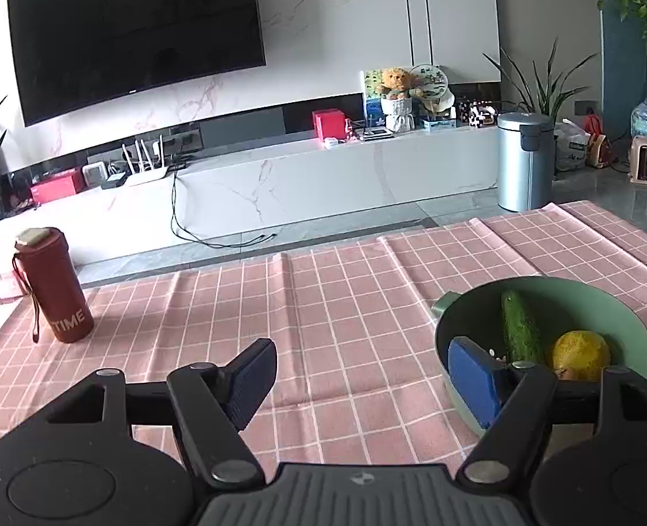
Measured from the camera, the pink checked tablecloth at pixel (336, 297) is 1.9 feet away.
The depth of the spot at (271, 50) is 5.8 feet.
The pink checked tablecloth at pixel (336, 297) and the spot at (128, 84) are 5.3 feet apart.
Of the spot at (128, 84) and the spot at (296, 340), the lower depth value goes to the spot at (296, 340).
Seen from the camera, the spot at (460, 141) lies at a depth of 6.1 feet.
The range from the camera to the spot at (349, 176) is 6.1 feet.
